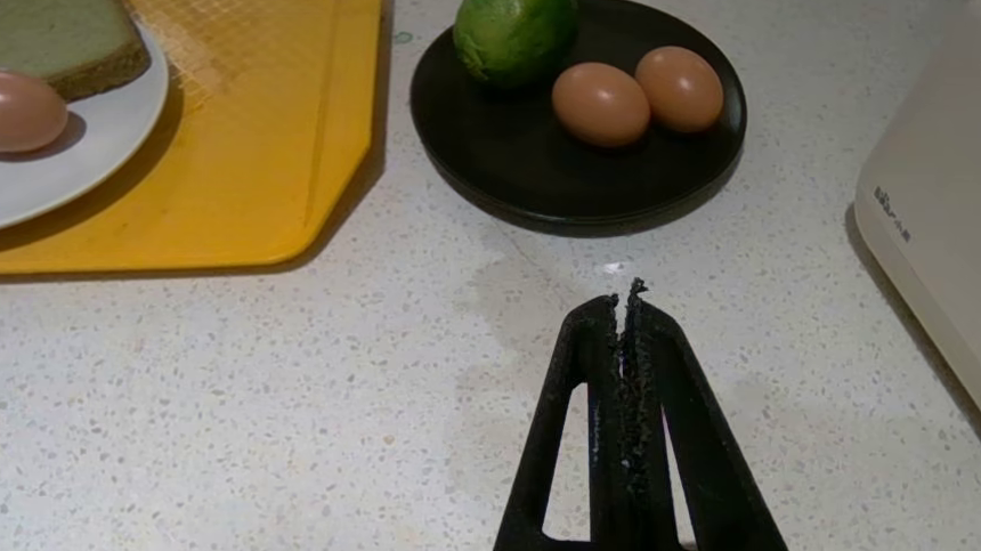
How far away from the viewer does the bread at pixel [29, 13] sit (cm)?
Seen from the camera, the bread at pixel [29, 13] lies at a depth of 43 cm.
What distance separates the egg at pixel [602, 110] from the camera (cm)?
From where the picture was taken, the egg at pixel [602, 110] is about 41 cm away.
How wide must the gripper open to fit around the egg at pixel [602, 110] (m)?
From the image, the width of the egg at pixel [602, 110] is estimated at 0.05 m.
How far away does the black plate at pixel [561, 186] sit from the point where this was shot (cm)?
Measured from the camera, the black plate at pixel [561, 186] is 42 cm away.
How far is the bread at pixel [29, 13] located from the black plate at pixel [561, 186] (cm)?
The direct distance between the bread at pixel [29, 13] and the black plate at pixel [561, 186] works out to 33 cm.
